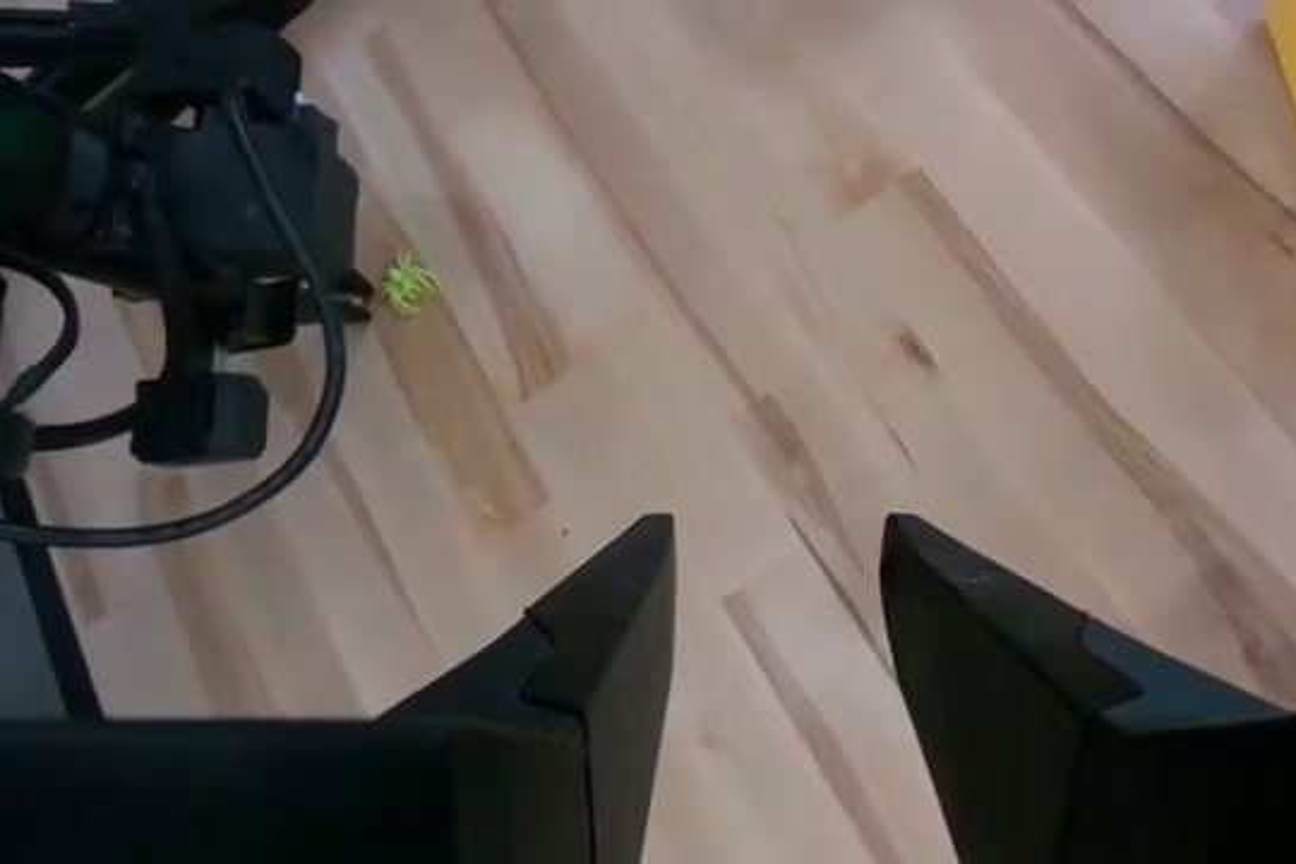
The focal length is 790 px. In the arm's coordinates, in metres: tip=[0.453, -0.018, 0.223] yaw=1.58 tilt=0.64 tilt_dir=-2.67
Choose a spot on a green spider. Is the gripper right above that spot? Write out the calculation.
Green spider: at (409, 286)
Where the gripper would land: (921, 584)
Offset right in the image ≈ -0.245 m
Offset up in the image ≈ 0.148 m
Image right, in the arm's axes = (cos(yaw), sin(yaw)) = (cos(1.58), sin(1.58)) = (-0.009, 1.000)
Image up, in the arm's axes = (-sin(yaw), cos(yaw)) = (-1.000, -0.009)
Move = offset right * image right + offset up * image up = -0.245 * (-0.009, 1.000) + 0.148 * (-1.000, -0.009) = (-0.146, -0.246) m
New position = tip + move = (0.453, -0.018) + (-0.146, -0.246) = (0.307, -0.264) m
Length of the move = sqrt((-0.146)^2 + (-0.246)^2) = 0.286 m
Lined up (within 0.02 m)? 0.286 >= 0.02, so no
